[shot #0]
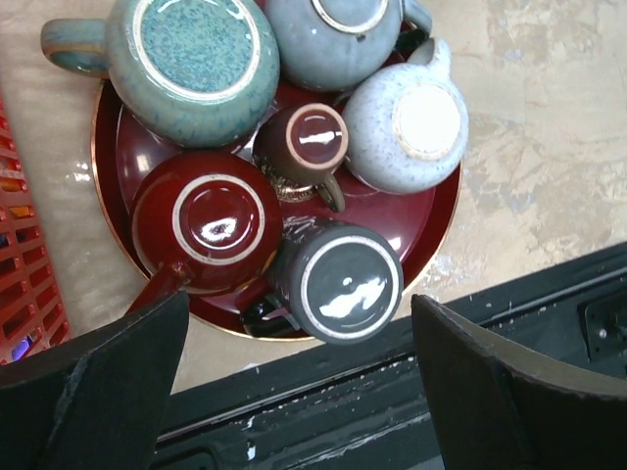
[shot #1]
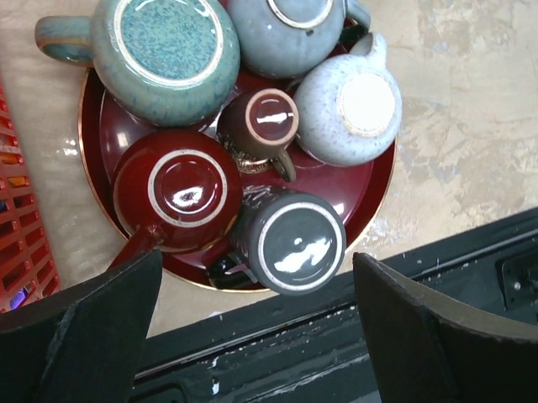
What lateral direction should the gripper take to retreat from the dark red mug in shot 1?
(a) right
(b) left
a
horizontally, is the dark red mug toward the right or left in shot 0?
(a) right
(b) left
b
